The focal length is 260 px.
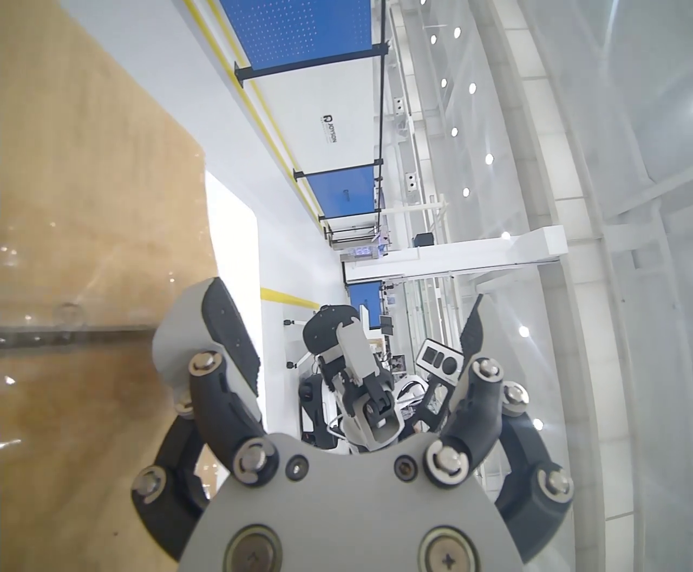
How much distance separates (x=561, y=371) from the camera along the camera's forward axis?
4941 millimetres

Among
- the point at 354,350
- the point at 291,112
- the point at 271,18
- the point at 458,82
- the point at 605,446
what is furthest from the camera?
the point at 458,82

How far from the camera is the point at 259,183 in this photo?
7.666 feet

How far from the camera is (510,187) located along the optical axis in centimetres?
524.4

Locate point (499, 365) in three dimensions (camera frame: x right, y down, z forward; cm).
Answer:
(4.7, 2.5, 8.2)

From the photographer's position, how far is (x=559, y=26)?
404.4cm

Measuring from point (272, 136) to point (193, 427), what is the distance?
120.50 inches

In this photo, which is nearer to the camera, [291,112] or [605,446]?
[291,112]

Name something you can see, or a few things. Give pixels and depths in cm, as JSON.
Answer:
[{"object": "box", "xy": [82, 216], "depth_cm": 9.0}]

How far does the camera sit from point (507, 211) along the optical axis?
5326 millimetres

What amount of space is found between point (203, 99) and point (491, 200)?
574.5 centimetres

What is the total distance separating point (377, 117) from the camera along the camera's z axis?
94.34 inches

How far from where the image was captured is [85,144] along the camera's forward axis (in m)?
0.091

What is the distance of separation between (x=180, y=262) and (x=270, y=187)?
2.725m

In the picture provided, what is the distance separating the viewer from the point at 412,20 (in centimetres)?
632.3

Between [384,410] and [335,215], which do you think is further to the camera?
[335,215]

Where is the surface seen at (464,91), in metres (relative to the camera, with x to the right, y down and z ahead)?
(2.586, -4.544, 5.829)

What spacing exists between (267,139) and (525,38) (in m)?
6.028
